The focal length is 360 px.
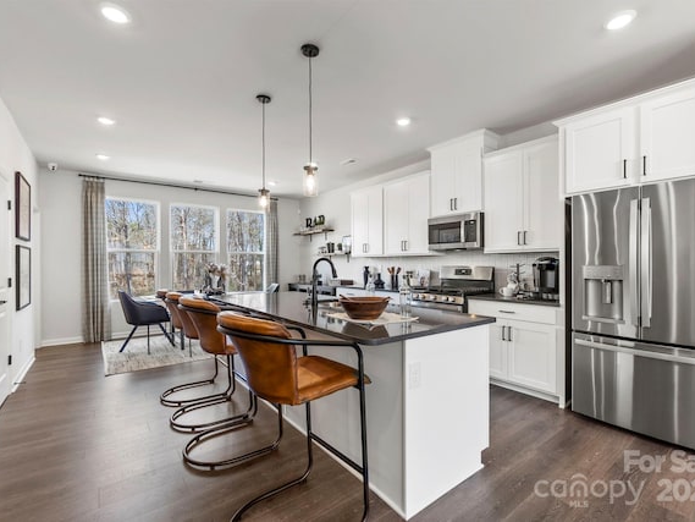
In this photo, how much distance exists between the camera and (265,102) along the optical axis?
3.24 meters

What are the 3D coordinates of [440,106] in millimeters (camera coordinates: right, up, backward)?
(869, 1434, -3336)

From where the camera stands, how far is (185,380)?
3838mm

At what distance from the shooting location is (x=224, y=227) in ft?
23.2

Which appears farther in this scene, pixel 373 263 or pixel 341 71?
pixel 373 263

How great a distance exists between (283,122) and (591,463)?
377cm

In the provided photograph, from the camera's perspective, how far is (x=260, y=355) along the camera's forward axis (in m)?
1.62

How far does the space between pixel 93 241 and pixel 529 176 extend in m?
6.22

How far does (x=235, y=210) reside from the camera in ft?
23.6

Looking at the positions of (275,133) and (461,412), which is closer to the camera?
(461,412)

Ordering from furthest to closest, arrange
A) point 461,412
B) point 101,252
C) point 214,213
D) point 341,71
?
point 214,213, point 101,252, point 341,71, point 461,412

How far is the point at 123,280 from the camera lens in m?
6.22

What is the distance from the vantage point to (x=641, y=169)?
2.54 m

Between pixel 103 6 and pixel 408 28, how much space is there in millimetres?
1745

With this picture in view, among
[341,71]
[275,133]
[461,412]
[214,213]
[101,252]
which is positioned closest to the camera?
[461,412]

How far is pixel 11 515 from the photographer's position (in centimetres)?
182

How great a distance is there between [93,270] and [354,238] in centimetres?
413

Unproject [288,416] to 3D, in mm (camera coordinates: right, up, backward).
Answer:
(-455, -1214, -2841)

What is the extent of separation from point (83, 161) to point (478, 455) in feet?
19.6

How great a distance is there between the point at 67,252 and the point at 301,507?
5.82 metres

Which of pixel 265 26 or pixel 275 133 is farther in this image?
pixel 275 133

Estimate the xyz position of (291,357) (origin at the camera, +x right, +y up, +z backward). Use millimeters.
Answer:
(-240, -416, -1565)

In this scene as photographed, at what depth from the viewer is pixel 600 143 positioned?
2.77 metres
